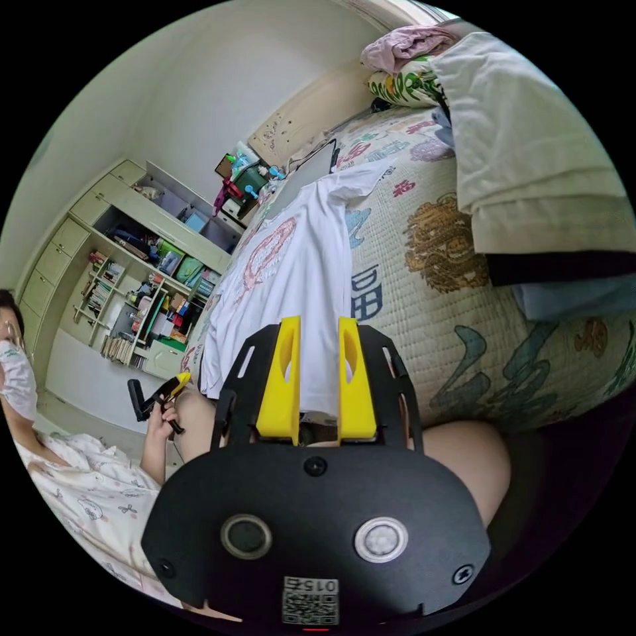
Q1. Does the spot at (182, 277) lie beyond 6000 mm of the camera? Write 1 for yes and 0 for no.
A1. 0

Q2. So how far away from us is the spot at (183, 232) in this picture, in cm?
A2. Looks like 303.2 cm.

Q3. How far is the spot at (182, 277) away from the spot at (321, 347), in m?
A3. About 4.049 m.

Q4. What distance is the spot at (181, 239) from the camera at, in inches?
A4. About 117.8 in.

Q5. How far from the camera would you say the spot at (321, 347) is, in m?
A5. The depth is 0.366 m.

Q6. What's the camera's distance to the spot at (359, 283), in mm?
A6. Depth: 368 mm.

